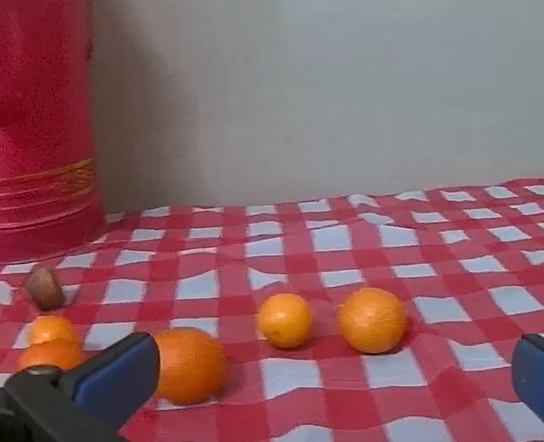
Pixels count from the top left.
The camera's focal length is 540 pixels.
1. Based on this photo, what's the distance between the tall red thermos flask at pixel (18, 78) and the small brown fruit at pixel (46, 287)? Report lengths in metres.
Roughly 0.181 metres in a straight line.
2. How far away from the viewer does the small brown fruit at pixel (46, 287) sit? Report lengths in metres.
It's about 0.367 metres away.
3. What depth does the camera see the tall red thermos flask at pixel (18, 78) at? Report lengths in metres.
Maybe 0.417 metres.
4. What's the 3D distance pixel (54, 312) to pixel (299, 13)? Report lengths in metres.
The distance is about 0.394 metres.
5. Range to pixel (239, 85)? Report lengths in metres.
Around 0.583 metres.
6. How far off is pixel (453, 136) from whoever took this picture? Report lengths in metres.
0.612 metres, roughly.
